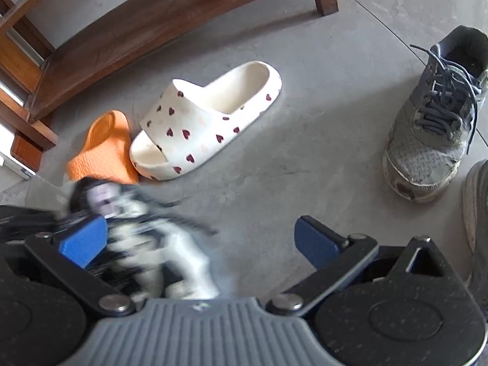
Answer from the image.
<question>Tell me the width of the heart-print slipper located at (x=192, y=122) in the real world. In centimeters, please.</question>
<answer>11.1 centimeters</answer>
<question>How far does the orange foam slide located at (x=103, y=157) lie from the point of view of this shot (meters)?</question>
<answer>0.422 meters</answer>
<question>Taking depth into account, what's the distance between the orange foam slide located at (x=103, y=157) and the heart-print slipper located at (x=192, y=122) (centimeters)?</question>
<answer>15.1 centimeters</answer>
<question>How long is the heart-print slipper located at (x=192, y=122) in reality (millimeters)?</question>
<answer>240 millimeters</answer>
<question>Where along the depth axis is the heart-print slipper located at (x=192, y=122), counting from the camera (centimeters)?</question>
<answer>37.3 centimeters</answer>
